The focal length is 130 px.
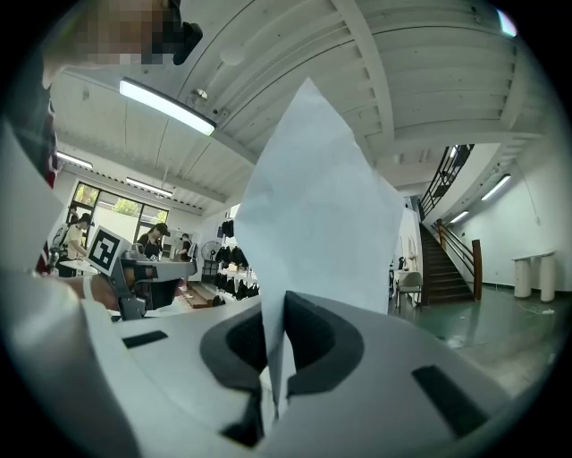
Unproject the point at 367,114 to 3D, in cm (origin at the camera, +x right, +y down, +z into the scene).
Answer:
(95.2, -130.7, 114.6)

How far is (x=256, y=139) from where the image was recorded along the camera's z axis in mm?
1708

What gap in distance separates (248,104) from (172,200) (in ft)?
13.879

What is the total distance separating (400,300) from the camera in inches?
78.08

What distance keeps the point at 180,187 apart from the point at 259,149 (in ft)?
7.117

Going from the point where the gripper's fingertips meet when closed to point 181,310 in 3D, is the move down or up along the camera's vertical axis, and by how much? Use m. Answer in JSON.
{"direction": "down", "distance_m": 0.766}

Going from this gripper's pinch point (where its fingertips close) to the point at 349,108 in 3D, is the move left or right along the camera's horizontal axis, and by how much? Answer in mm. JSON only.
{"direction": "right", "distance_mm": 713}

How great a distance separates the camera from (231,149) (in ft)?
5.438

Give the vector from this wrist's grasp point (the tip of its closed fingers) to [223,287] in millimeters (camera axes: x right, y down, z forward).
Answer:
(-819, 763, 1506)

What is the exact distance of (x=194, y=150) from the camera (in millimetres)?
1826

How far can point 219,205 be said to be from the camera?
377.1 centimetres

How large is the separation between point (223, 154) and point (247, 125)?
2.458ft

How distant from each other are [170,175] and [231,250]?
2.421 metres

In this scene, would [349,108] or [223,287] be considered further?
[223,287]

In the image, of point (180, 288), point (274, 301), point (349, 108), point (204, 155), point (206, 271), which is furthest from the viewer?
point (206, 271)

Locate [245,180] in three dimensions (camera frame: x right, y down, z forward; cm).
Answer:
(-88.2, -100.5, 277.8)

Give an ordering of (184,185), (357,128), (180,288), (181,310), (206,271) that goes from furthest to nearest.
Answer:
1. (206,271)
2. (184,185)
3. (357,128)
4. (181,310)
5. (180,288)

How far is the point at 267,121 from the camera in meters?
1.415

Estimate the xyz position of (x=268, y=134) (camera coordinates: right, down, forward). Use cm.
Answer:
(-23.5, -124.9, 161.8)

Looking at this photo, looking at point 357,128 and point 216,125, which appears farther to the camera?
point 357,128

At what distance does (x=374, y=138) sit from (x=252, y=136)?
5.411 ft

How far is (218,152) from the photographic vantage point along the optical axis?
1.936 meters

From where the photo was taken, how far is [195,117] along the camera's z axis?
965mm

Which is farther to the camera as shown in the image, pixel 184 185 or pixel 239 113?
pixel 184 185

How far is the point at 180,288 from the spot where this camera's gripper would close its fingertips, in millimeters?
233

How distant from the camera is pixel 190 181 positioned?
2730mm

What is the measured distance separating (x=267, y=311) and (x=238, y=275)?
1.737 m
